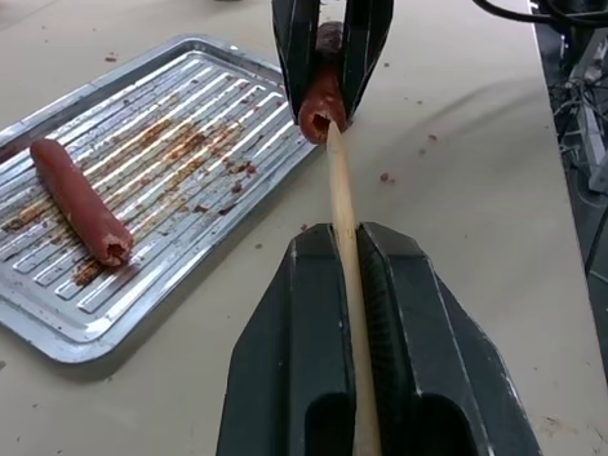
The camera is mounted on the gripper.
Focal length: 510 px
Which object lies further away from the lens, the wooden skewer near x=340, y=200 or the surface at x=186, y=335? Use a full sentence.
Between the wooden skewer near x=340, y=200 and the surface at x=186, y=335, the more distant from the lens is the surface at x=186, y=335.
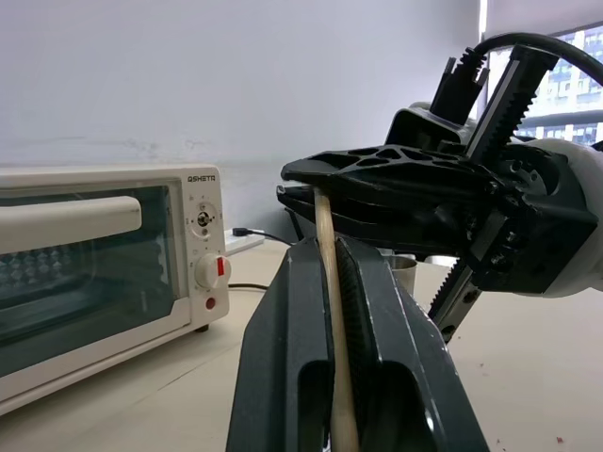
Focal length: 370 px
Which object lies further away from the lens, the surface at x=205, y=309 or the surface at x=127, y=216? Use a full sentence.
Between the surface at x=205, y=309 and the surface at x=127, y=216, the more distant from the lens is the surface at x=205, y=309.
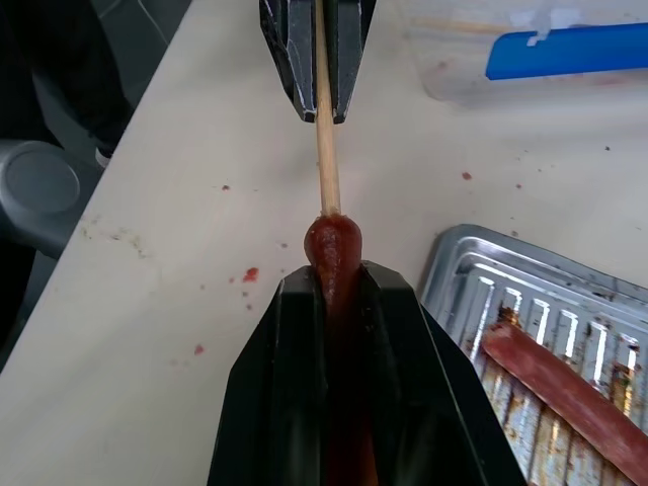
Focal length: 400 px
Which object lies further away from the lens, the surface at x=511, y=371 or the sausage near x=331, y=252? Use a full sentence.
Between the surface at x=511, y=371 and the sausage near x=331, y=252, the more distant from the lens is the surface at x=511, y=371.
